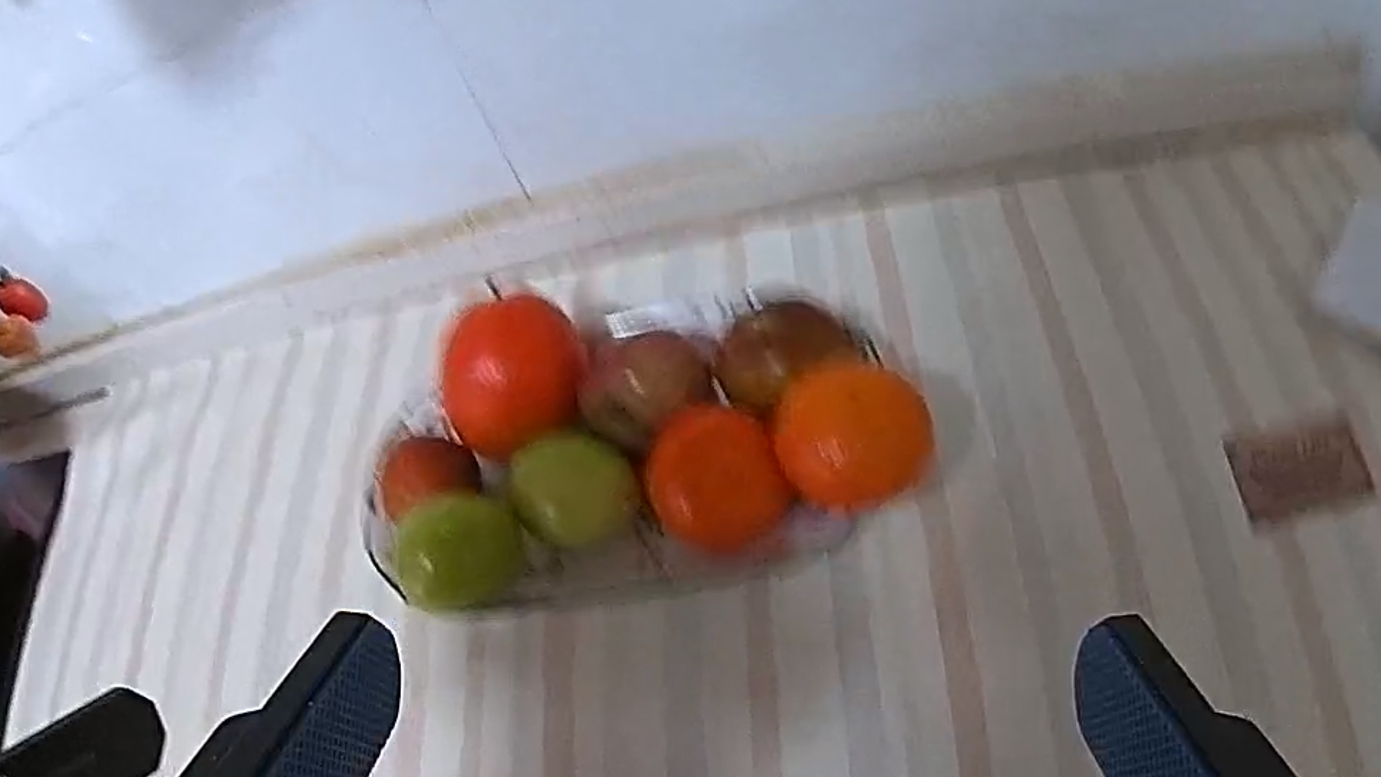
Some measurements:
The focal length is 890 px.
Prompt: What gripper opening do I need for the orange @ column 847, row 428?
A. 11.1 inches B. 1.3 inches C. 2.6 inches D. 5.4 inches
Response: C. 2.6 inches

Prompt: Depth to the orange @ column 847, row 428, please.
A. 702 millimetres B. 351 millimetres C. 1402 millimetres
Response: B. 351 millimetres

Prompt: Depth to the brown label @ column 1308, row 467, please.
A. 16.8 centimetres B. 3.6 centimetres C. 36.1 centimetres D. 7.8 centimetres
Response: C. 36.1 centimetres

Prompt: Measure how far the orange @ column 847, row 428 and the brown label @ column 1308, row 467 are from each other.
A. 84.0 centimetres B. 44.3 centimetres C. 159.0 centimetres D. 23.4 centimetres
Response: D. 23.4 centimetres

